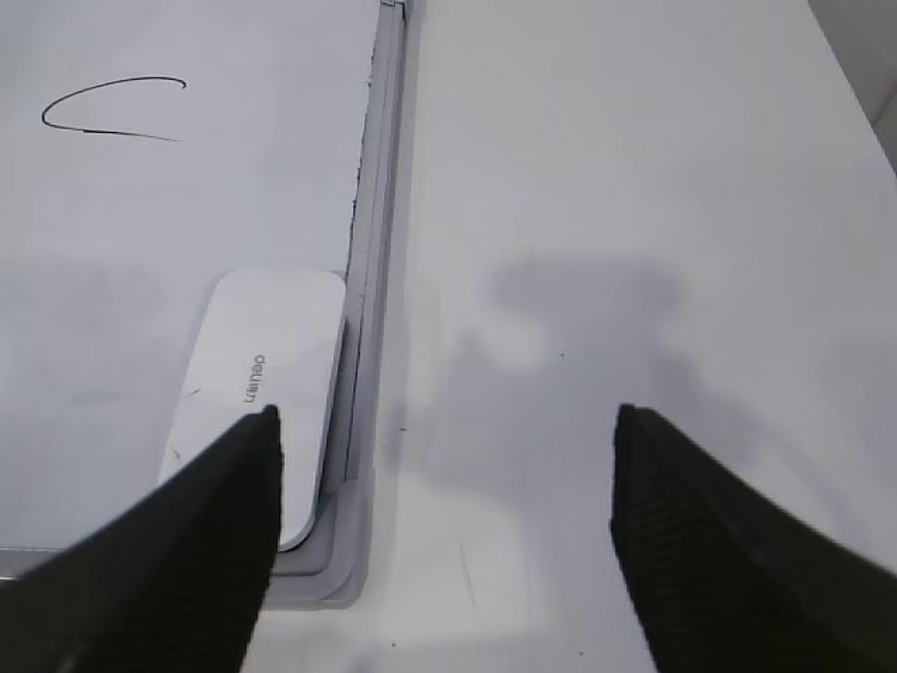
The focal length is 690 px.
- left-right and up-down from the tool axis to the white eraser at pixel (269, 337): 75 millimetres left, 64 millimetres down
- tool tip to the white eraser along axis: 176 millimetres
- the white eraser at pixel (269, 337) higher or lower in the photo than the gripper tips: higher
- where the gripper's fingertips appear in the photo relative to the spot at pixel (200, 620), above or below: above
